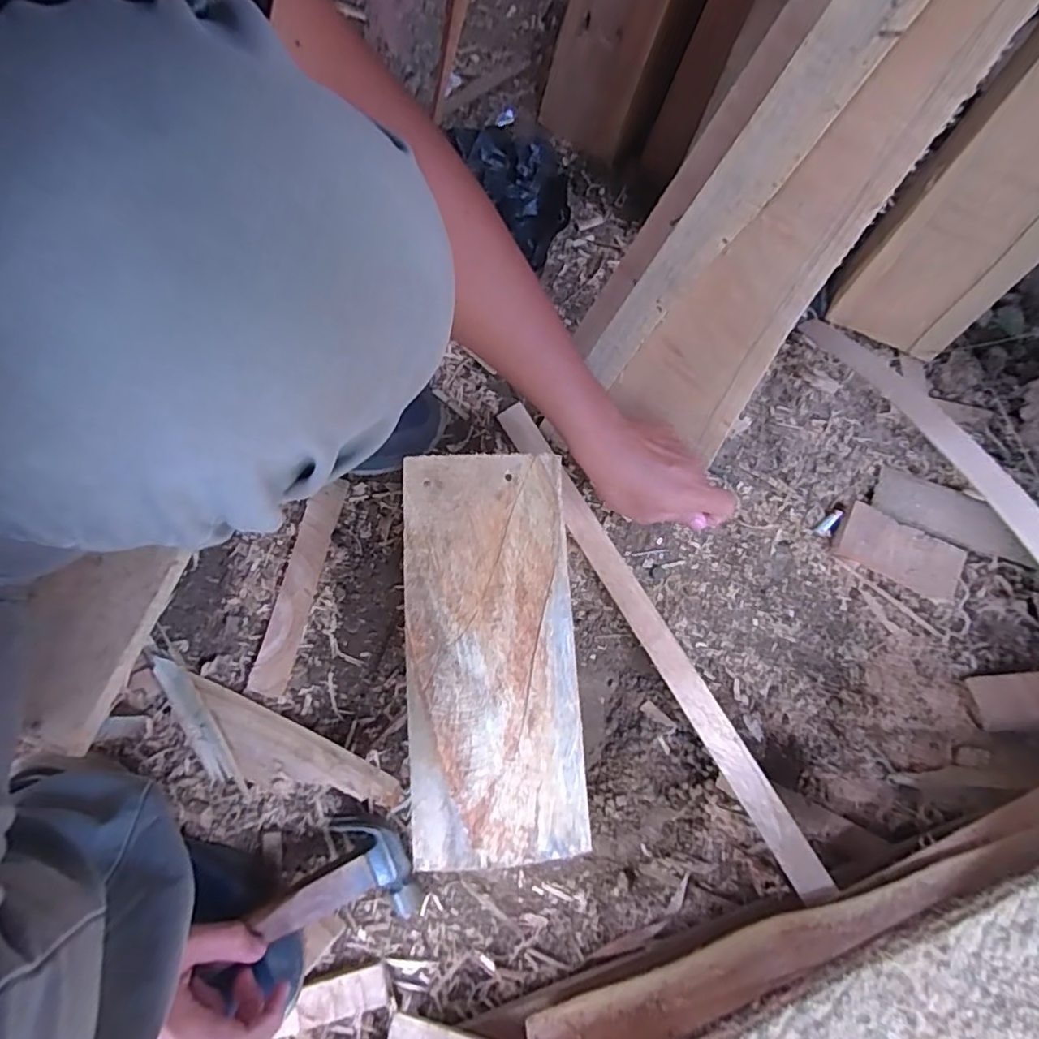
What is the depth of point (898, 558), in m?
0.540
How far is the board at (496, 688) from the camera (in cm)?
40.6
